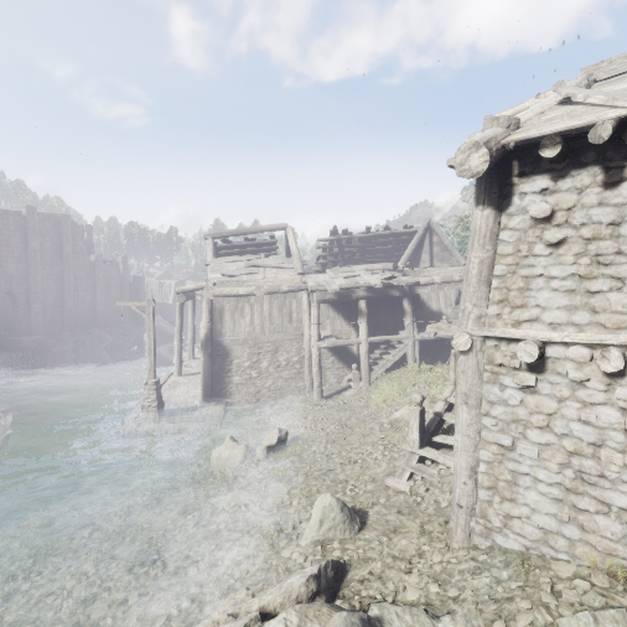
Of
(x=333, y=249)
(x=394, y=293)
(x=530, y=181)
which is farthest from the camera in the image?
(x=333, y=249)

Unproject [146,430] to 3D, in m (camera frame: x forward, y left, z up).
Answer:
(17.25, 7.00, -4.94)

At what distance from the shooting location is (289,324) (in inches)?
805

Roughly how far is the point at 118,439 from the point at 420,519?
14.0m

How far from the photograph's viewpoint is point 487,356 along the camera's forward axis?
20.7 ft

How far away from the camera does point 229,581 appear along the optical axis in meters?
7.46

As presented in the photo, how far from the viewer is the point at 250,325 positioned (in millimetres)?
20114

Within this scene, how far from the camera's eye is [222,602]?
6.66m

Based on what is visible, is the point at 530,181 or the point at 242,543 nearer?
the point at 530,181

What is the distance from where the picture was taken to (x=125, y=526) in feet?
33.5

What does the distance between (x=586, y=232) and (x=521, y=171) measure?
1364mm

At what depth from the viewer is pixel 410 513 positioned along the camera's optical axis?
8.01m

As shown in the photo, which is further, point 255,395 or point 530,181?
point 255,395

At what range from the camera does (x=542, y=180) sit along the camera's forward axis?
5.74 meters

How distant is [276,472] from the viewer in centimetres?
1163

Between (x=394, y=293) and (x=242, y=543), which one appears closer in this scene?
(x=242, y=543)

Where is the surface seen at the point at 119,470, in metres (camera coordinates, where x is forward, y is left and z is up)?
(13.87, 6.52, -5.29)

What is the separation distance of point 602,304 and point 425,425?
5.86 metres

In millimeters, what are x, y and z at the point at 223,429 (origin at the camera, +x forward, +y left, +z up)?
(16963, 3725, -4845)

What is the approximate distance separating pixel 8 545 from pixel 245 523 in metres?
5.87

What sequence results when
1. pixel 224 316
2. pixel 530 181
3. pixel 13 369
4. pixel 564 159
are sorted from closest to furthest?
1. pixel 564 159
2. pixel 530 181
3. pixel 224 316
4. pixel 13 369

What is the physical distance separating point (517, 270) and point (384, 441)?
300 inches

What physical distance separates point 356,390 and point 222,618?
13186mm
